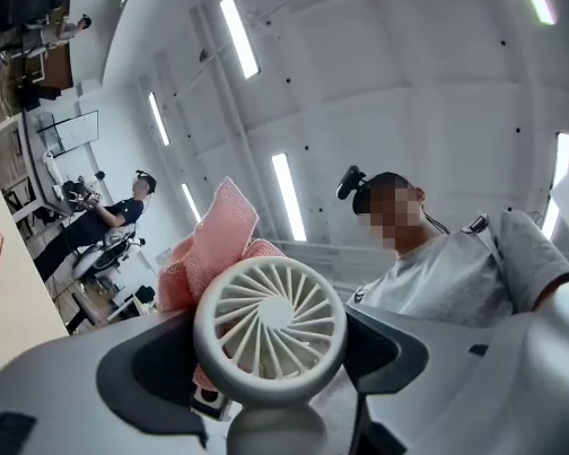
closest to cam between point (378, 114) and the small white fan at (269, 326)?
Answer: small white fan at (269, 326)
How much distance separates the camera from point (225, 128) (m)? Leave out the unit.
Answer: 2.679
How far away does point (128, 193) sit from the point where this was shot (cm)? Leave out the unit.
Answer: 324.5
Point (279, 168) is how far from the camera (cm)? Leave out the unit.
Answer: 209.2
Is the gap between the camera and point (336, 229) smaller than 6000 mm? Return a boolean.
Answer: True
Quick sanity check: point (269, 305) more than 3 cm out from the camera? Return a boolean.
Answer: True
